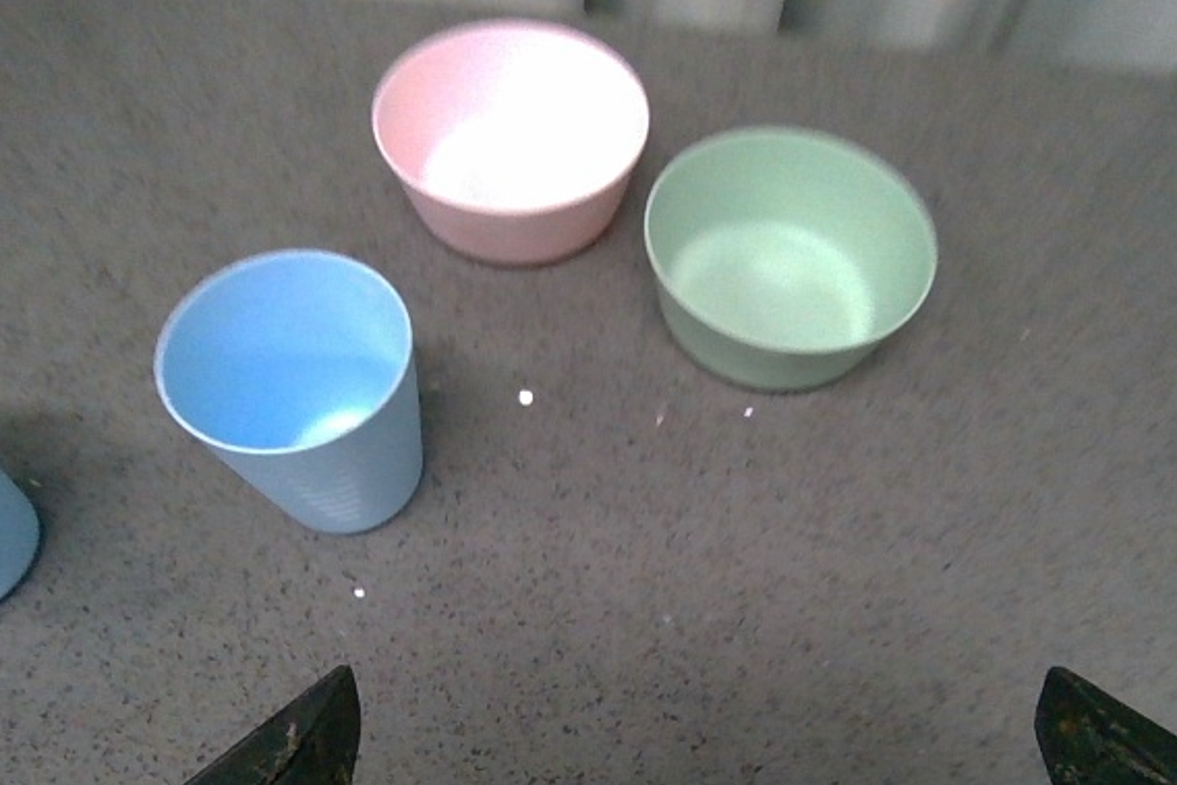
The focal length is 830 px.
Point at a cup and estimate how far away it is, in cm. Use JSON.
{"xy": [284, 365], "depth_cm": 29.9}
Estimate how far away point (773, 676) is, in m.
0.30
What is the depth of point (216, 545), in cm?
31.0
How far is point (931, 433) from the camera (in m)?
0.35
